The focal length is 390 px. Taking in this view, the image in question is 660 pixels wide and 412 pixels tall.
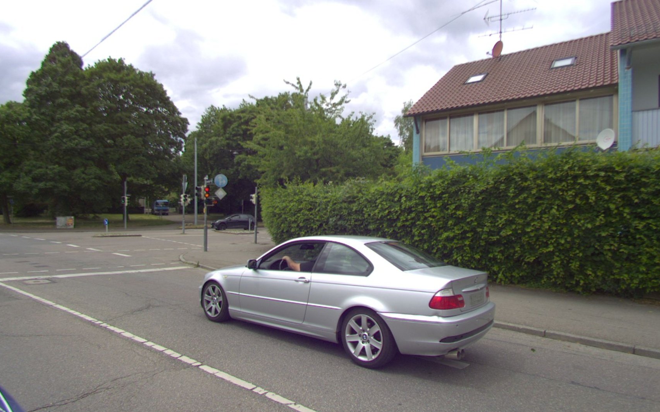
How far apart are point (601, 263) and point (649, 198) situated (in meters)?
1.43

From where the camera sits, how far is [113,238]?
21.6 metres

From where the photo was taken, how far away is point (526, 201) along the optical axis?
833 centimetres

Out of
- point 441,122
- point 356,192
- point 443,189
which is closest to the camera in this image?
point 443,189

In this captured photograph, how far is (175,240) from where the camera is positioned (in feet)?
71.6

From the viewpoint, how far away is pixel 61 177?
34.2 metres

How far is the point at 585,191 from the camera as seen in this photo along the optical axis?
7.51 m

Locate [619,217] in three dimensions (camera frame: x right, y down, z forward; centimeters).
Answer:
(532, 20, 743)

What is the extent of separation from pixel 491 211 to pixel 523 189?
78cm

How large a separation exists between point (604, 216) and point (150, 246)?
17.5 metres

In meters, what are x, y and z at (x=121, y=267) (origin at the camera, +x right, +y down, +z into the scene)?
(-6.00, 1.70, 10.82)

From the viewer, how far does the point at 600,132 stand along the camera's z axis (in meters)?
12.7

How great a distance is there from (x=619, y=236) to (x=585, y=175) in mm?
1312

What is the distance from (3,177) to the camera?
32.8m

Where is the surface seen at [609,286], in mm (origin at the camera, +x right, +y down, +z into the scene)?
(5539, 1559, 7997)

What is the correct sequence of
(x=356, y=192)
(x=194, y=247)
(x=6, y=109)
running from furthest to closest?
1. (x=6, y=109)
2. (x=194, y=247)
3. (x=356, y=192)

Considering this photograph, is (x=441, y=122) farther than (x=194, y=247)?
No

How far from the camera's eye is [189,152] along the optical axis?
55.5 meters

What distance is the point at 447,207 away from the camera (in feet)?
31.3

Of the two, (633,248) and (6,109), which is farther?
(6,109)

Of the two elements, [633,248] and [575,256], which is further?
[575,256]

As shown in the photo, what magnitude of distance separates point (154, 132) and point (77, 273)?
3222 centimetres

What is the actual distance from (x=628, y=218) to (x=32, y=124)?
1672 inches
